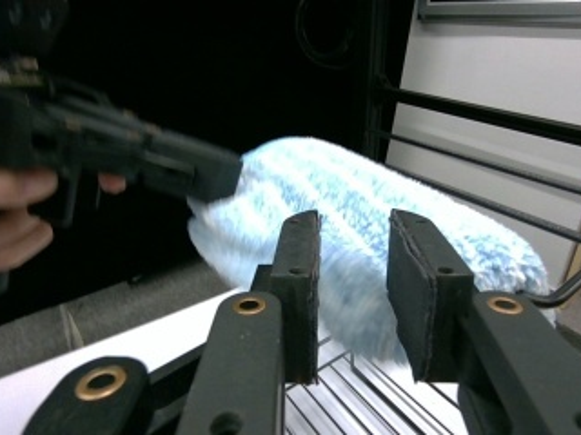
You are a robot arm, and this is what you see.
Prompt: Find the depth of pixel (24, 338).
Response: 134.7 cm

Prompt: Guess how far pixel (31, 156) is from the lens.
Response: 15.5 cm

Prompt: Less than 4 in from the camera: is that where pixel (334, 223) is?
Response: no

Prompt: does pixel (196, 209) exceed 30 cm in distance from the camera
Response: no

